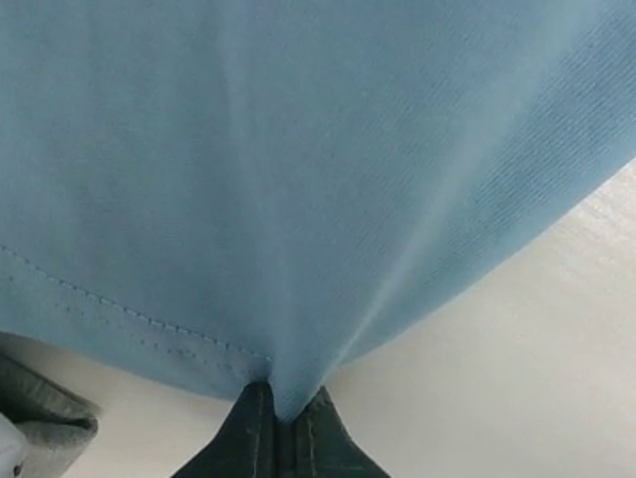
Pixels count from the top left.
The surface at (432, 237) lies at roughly 118 mm from the camera.
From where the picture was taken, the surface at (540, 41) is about 100 mm away.
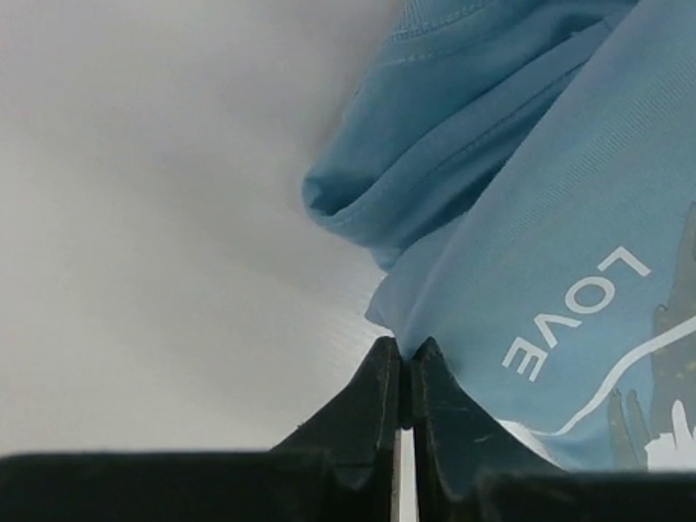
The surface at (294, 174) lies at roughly 190 mm from the camera.
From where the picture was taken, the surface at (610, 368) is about 167 mm away.
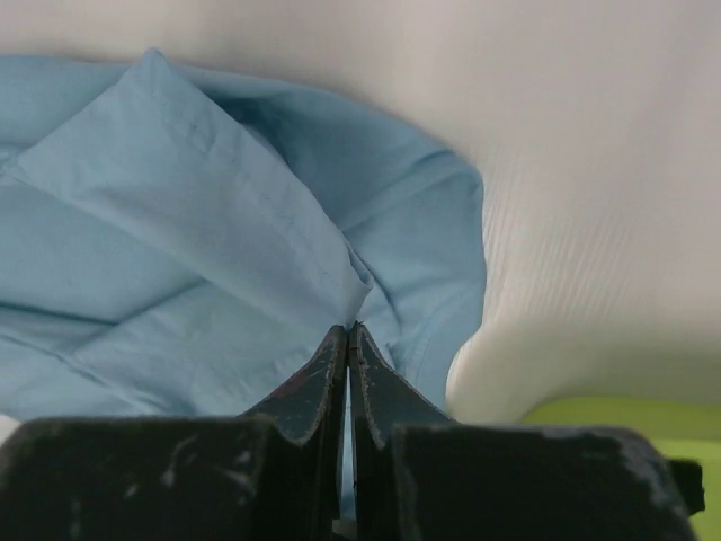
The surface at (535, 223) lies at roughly 246 mm from the camera.
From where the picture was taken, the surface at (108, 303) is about 267 mm away.
